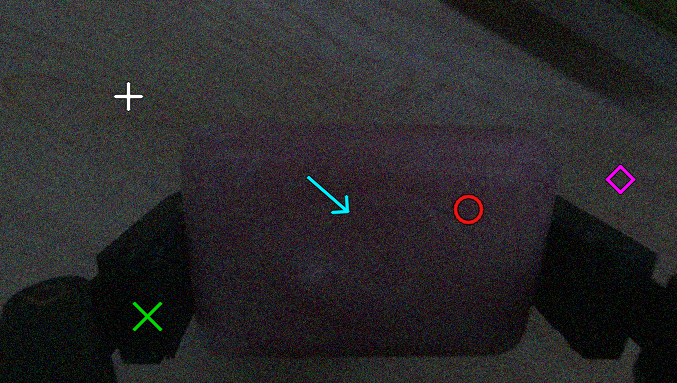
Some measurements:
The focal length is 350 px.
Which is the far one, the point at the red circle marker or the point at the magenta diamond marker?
The point at the magenta diamond marker
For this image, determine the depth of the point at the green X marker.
0.064 m
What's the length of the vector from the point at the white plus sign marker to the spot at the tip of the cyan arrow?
0.096 m
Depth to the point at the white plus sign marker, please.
0.118 m
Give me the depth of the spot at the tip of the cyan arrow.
0.068 m
